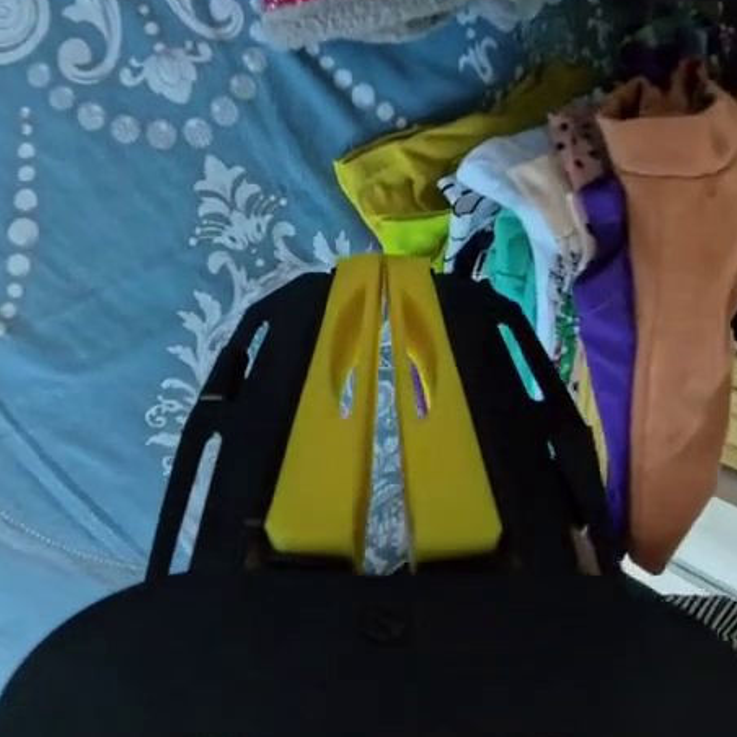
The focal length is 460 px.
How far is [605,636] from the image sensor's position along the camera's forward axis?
0.05 m

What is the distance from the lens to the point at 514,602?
0.06m

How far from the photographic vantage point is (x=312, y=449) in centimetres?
7.9

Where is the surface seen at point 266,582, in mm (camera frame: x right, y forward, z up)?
(-13, 58, -29)

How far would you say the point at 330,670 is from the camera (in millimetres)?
50

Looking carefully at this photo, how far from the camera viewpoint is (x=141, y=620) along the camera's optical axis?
0.05 m

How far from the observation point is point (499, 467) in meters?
0.08

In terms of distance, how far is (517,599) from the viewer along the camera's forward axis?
2.18 inches

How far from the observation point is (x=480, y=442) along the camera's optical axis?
8.0 cm

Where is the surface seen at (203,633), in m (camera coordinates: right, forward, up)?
(-0.021, 0.053, -0.035)

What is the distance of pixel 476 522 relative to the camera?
7.0cm
